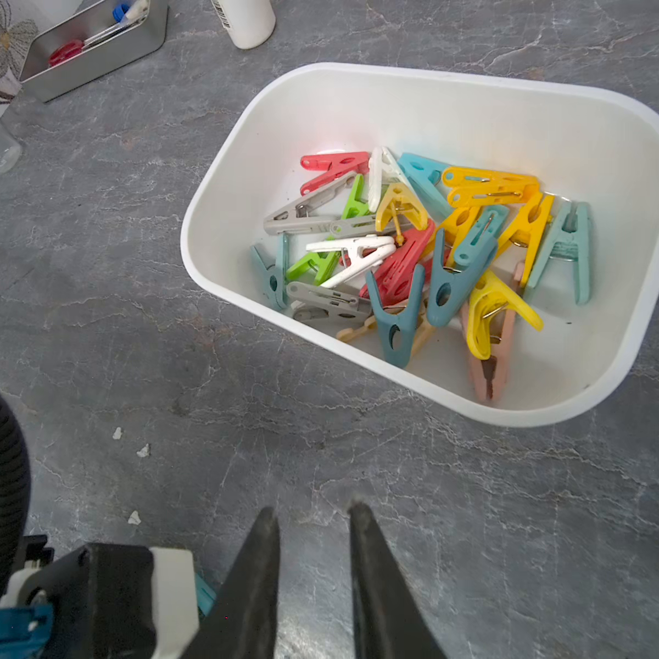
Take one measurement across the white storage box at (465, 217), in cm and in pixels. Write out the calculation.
Actual size ~ 24.5 cm
Opposite edges: (243, 112), (653, 307)
Size in the image = sqrt((653 - 243)**2 + (307 - 112)**2) = 454 px
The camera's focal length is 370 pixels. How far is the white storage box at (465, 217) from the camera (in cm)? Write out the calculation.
Depth = focal length * actual size / size in the image = 370 * 24.5 / 454 = 20.0 cm
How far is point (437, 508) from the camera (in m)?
0.20
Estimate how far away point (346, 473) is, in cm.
22.3
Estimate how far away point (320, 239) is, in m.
0.28
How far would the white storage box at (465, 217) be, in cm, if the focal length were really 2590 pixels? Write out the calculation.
Depth = focal length * actual size / size in the image = 2590 * 24.5 / 454 = 139.8 cm
